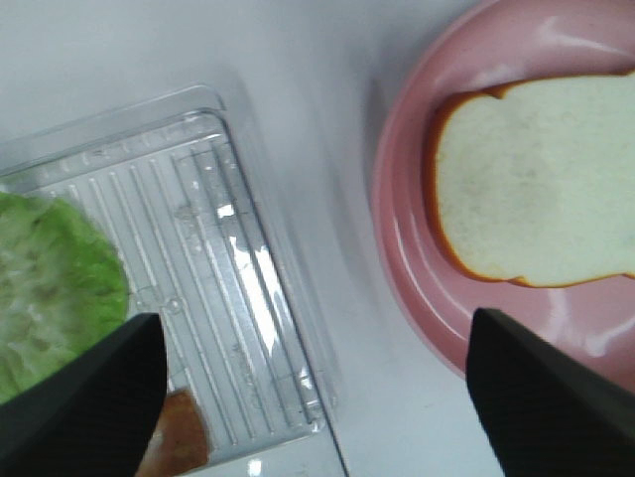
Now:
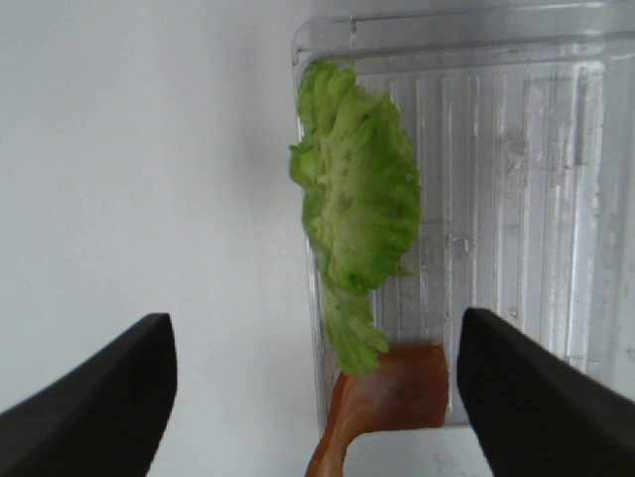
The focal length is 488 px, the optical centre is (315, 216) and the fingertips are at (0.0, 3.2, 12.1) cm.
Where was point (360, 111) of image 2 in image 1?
[32, 217]
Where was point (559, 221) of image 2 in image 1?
[242, 262]
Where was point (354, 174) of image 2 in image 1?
[51, 267]
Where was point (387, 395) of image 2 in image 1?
[157, 447]
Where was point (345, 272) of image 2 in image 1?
[74, 349]
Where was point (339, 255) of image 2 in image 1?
[59, 337]
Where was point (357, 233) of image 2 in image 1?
[73, 313]
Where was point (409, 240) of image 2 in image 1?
[121, 310]
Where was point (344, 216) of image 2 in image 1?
[51, 303]
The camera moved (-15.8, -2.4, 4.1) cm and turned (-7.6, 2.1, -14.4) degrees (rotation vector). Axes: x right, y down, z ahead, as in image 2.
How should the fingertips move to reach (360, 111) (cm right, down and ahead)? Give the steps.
Match in image 1: (32, 217)
Lens distortion: small
Corrected for the turn = (32, 217) rotated by (7.6, -2.1, 14.4) degrees = (20, 76)
Disparity in x = 20 − 360 = -340 px
Pixels from centre = 20 − 315 = -295 px
Depth = (focal length × move right − pixels from centre × move ahead) ÷ disparity = (488 × (-15.8) − (-295) × 4.1) ÷ (-340) = (-7710.4 − (-1209.5)) ÷ (-340) = -6500.9 ÷ (-340) = 19.1 cm
Right of the camera = (x − centre x) × depth ÷ focal length = (360 − 315) × 19.1 ÷ 488 = 1.8 cm
Down from the camera = (y − centre y) × depth ÷ focal length = (111 − 216) × 19.1 ÷ 488 = -4.1 cm
From the fingertips = (right, down, depth) − fingertips = (1.8, -4.1, 19.1) − (0.0, 3.2, 12.1) = (1.8, -7.3, 7.0) cm
Would closing now pinch that exact spot? no
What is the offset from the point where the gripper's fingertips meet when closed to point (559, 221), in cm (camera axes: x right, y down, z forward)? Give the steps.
Match in image 1: (242, 262)
Lens distortion: small
Corrected for the turn = (242, 262) rotated by (7.6, -2.1, 14.4) degrees = (223, 176)
Disparity in x = 223 − 559 = -336 px
Pixels from centre = 223 − 315 = -92 px
Depth = (focal length × move right − pixels from centre × move ahead) ÷ disparity = (488 × (-15.8) − (-92) × 4.1) ÷ (-336) = (-7710.4 − (-377.2)) ÷ (-336) = -7333.2 ÷ (-336) = 21.8 cm
Right of the camera ≈ 10.7 cm
Down from the camera ≈ 0.2 cm
From the fingertips = (right, down, depth) − fingertips = (10.7, 0.2, 21.8) − (0.0, 3.2, 12.1) = (10.7, -3.0, 9.7) cm
Would closing now pinch that exact spot? no
